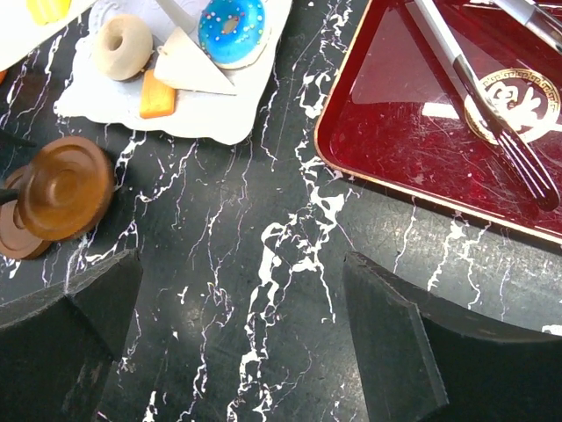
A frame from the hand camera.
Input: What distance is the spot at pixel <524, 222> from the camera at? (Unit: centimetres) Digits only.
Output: 25.1
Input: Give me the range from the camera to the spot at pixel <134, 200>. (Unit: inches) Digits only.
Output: 14.6
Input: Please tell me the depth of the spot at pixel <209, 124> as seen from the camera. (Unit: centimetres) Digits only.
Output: 34.0
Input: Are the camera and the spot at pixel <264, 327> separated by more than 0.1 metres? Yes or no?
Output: yes
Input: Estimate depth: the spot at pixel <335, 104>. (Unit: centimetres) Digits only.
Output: 30.2
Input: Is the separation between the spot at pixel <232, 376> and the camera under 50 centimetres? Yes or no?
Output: yes
